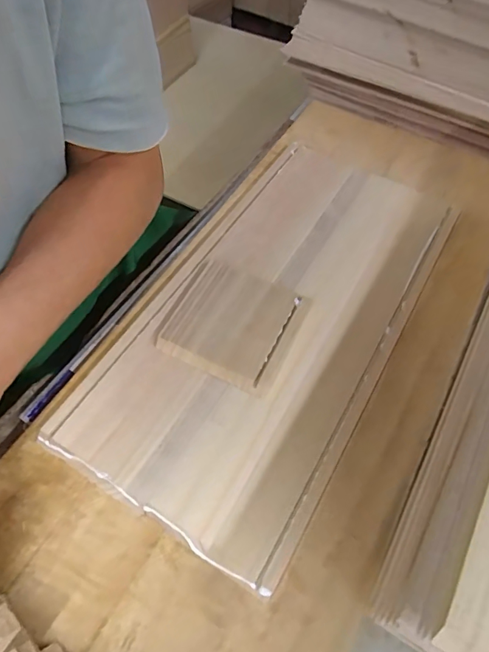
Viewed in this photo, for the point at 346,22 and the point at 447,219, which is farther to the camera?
the point at 346,22

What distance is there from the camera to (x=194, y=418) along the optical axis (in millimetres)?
301

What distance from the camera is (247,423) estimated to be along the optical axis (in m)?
0.302

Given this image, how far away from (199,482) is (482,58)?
1.501 feet

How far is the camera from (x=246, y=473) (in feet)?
0.935

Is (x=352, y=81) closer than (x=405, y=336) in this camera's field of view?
No

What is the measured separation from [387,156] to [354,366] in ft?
0.922

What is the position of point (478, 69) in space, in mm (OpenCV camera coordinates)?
(231, -254, 411)

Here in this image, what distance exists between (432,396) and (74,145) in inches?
12.70

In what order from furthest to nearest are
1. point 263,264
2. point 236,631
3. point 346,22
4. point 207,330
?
point 346,22 > point 263,264 > point 207,330 > point 236,631

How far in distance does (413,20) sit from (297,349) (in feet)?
1.179

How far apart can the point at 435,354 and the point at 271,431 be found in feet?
0.489

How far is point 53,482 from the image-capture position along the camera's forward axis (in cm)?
28.7

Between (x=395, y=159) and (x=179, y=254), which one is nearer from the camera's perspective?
(x=179, y=254)

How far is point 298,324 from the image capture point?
0.337 metres

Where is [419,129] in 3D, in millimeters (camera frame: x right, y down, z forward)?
(207, -232, 490)

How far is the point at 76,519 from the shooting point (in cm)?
27.5

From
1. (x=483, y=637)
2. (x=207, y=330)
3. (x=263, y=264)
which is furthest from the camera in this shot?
(x=263, y=264)

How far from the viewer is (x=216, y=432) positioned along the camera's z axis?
0.976 ft

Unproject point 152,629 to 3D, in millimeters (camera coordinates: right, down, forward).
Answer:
(-55, 181, 247)

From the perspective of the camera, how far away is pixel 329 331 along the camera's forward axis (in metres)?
0.339

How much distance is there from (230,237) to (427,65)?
11.17 inches

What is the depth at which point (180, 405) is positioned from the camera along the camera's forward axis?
12.00 inches
